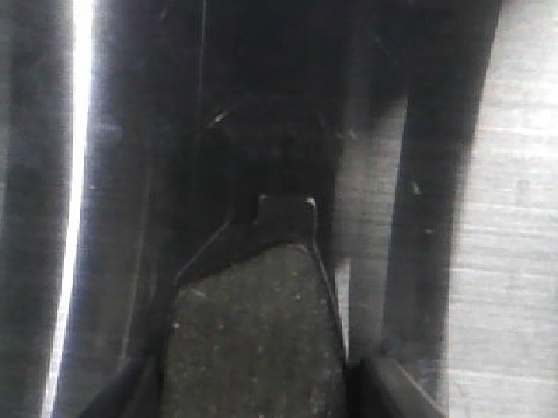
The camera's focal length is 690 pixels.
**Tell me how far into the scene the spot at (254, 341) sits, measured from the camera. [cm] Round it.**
That's 12 centimeters.

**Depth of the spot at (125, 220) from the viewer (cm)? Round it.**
13 centimeters or so.

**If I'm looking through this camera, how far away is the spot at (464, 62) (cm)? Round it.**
It's about 13 centimeters away.

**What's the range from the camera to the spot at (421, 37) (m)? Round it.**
The camera is 0.13 meters from the spot at (421, 37).

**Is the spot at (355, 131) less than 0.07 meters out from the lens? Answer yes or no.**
no

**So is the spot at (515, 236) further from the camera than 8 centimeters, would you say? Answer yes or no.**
yes

